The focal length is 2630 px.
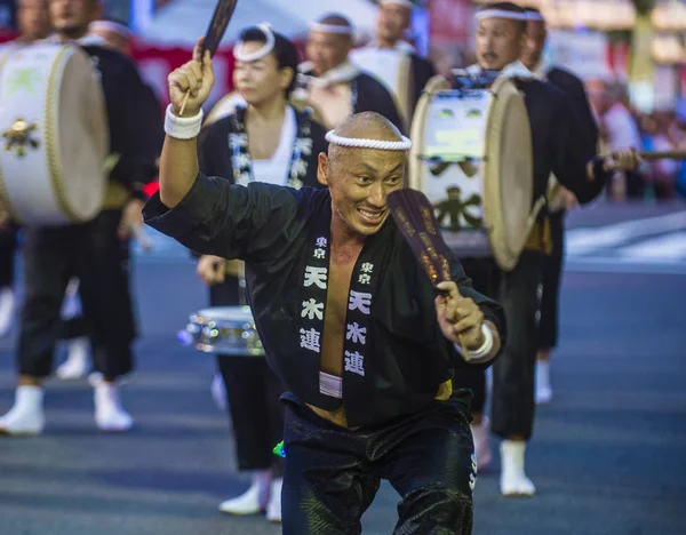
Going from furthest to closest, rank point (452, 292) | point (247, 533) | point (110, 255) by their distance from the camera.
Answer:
point (110, 255) → point (247, 533) → point (452, 292)

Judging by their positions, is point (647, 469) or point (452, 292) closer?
point (452, 292)

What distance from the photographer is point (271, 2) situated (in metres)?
20.6

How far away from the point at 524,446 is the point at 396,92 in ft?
18.0

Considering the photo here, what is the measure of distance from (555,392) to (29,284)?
3678mm

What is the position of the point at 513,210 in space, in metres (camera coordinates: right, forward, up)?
(0.75, 11.60, 0.25)

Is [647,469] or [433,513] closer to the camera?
[433,513]

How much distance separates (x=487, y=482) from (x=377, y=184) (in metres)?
5.02

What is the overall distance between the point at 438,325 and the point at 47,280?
23.5 feet

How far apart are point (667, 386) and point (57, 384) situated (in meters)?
3.80

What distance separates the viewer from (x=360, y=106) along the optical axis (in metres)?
15.0

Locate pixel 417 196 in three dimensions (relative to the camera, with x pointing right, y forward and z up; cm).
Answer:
(19, 682, 19)

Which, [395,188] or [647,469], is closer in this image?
[395,188]

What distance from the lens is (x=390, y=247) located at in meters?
7.52

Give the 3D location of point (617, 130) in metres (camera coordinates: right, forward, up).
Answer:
(4.39, 41.92, 2.18)

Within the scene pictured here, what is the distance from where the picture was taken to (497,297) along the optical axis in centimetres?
1195

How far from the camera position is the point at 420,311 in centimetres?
726

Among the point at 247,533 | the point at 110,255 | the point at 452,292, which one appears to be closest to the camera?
the point at 452,292

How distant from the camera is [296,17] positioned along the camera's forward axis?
2044 cm

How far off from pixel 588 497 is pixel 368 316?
4447 mm

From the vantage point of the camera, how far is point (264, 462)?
11.1 meters

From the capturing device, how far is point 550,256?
50.5ft

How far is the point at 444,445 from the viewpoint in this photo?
741 cm
